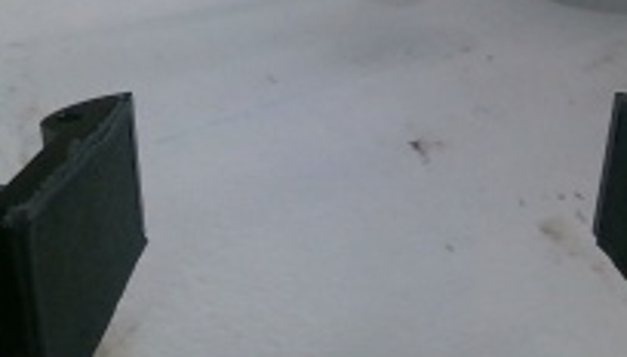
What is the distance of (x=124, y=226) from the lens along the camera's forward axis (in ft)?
0.326

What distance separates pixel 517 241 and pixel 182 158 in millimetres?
107

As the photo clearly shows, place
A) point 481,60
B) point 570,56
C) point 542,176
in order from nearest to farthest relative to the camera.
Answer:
point 542,176 → point 481,60 → point 570,56

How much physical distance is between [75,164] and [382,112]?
0.559 ft

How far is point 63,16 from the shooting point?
0.792ft

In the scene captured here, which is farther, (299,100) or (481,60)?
(481,60)

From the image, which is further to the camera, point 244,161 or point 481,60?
point 481,60

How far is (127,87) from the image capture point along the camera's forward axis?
22.2 centimetres

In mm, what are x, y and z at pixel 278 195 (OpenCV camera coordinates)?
(-11, 5, 202)

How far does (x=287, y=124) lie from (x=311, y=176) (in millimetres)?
25

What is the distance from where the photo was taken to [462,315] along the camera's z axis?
18.6 cm

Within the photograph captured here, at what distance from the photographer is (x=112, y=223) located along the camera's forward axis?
3.70 inches

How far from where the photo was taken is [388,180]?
218mm

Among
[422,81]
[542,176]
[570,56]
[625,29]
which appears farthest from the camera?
[625,29]

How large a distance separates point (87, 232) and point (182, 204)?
4.15 inches

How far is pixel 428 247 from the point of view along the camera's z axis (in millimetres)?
201

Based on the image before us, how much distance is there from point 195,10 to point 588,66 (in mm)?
177

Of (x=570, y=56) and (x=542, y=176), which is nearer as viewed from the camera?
(x=542, y=176)

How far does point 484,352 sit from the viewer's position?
0.587ft

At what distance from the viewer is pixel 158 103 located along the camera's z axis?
22.0cm

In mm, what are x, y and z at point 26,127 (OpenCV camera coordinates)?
(-86, -15, 199)

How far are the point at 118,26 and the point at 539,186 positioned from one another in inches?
6.40

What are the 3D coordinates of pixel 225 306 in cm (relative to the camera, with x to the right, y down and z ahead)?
(-2.2, 3.2, 17.1)
